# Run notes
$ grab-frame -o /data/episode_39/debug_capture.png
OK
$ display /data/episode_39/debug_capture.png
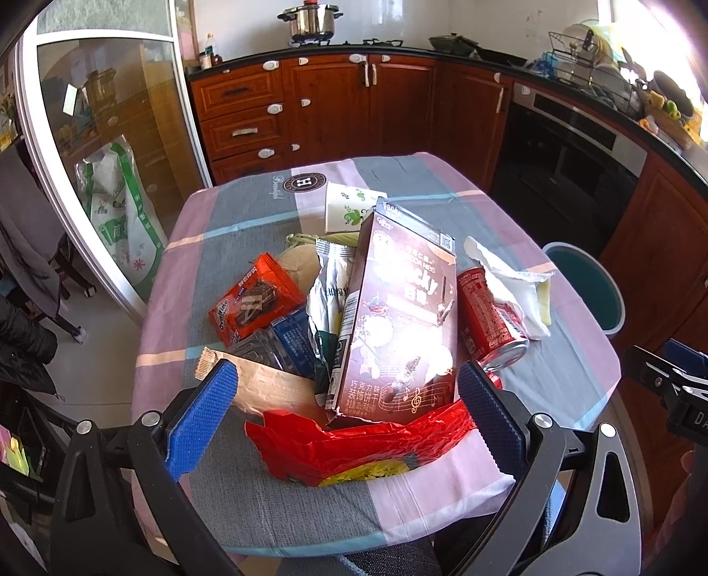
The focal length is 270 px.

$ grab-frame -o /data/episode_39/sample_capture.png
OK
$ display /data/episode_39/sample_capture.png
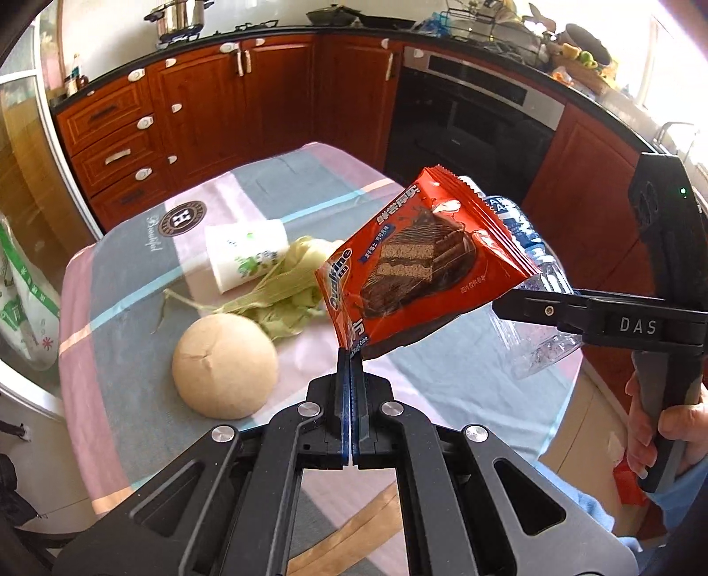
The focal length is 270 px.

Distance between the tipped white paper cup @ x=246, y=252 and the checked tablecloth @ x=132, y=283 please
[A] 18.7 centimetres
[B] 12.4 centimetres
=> A
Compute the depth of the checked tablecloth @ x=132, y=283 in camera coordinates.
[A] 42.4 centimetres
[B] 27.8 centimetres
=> B
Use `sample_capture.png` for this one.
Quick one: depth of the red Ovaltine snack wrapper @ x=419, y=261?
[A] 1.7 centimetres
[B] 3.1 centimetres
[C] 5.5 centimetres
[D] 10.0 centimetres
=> D
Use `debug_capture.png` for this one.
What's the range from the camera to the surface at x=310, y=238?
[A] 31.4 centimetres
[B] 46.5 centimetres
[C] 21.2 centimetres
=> A
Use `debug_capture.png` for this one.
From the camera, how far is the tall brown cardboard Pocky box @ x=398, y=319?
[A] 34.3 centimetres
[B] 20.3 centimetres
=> B
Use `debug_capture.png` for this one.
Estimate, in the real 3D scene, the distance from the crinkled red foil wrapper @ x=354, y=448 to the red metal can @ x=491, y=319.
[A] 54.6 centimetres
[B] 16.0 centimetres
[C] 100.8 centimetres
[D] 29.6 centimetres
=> B
